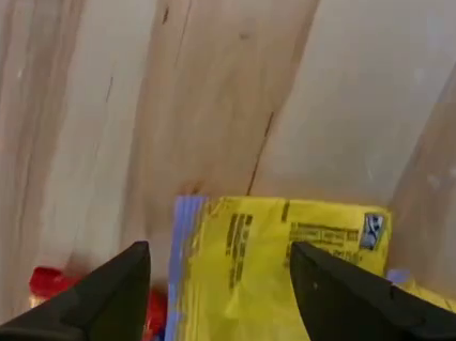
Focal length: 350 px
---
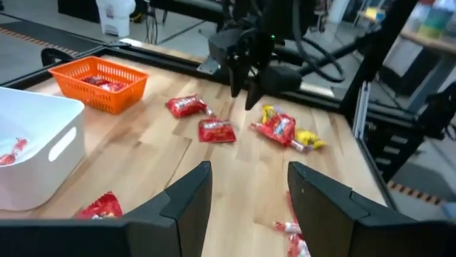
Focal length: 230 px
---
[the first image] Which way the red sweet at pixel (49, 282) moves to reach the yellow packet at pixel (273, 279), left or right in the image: right.
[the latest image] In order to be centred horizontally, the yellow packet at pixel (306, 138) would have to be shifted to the left.
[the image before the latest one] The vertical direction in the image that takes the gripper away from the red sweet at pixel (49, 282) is up.
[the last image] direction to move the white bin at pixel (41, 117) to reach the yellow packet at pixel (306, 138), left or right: right
